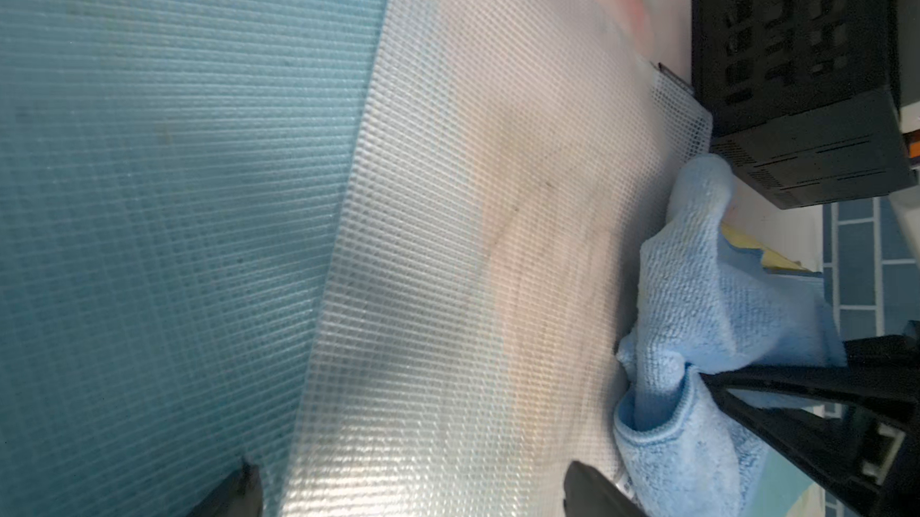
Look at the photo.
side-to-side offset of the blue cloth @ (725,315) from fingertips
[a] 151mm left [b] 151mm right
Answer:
b
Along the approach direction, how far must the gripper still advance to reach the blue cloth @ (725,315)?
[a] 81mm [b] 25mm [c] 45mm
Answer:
a
